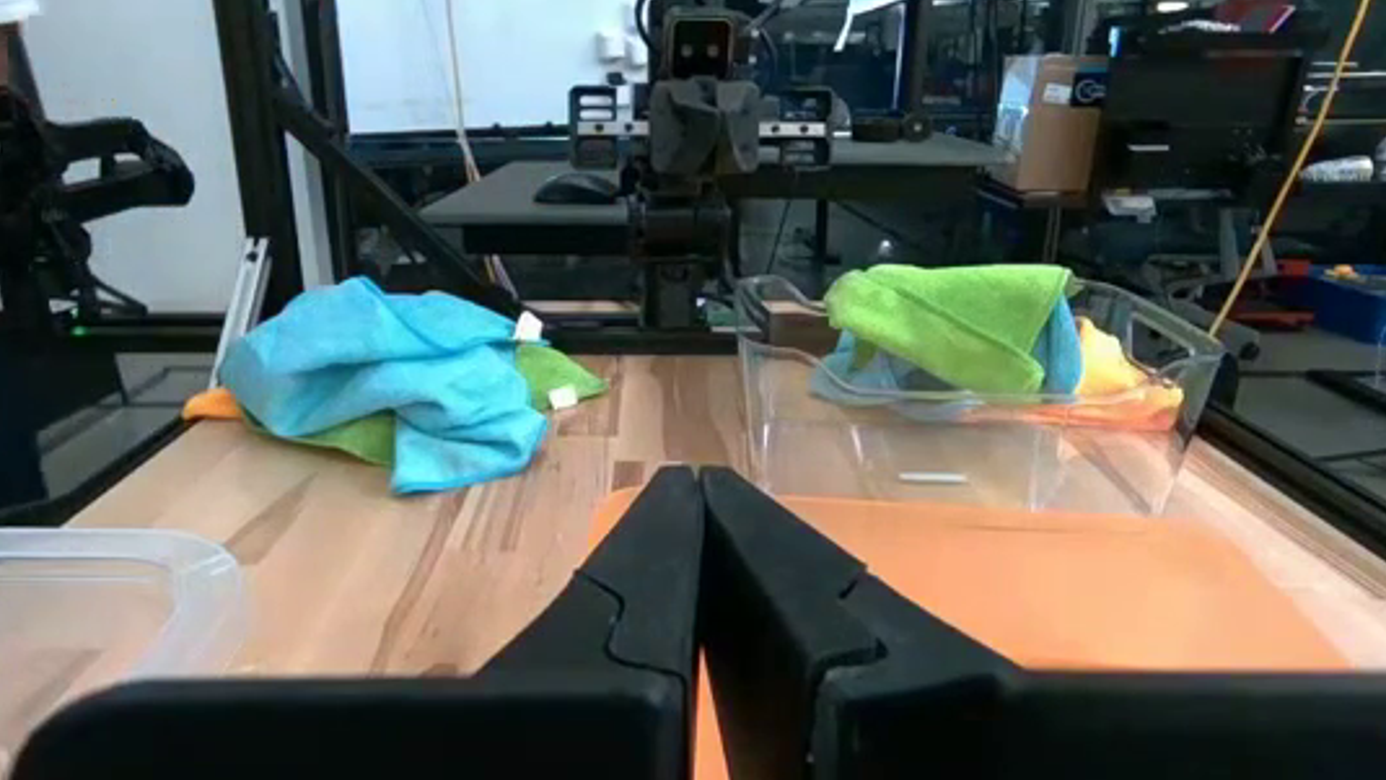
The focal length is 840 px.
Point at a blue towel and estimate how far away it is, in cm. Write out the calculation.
Position in the image: (363, 353)
Opposite edges: (269, 319), (537, 444)
Span in the image = sqrt((537 - 269)^2 + (444 - 319)^2) = 296 px
Actual span: about 19.4 cm
Distance = focal length * actual span / span in the image = 840 * 19.4 / 296 = 55.1 cm
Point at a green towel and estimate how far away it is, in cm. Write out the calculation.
Position in the image: (957, 317)
Opposite edges: (838, 329), (1042, 329)
Span in the image = 1042 - 838 = 204 px
Actual span: about 10.4 cm
Distance = focal length * actual span / span in the image = 840 * 10.4 / 204 = 42.8 cm
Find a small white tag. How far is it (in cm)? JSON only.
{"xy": [532, 327], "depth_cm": 68.0}
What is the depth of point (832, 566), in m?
0.076
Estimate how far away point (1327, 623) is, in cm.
39.1
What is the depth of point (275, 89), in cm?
71.0
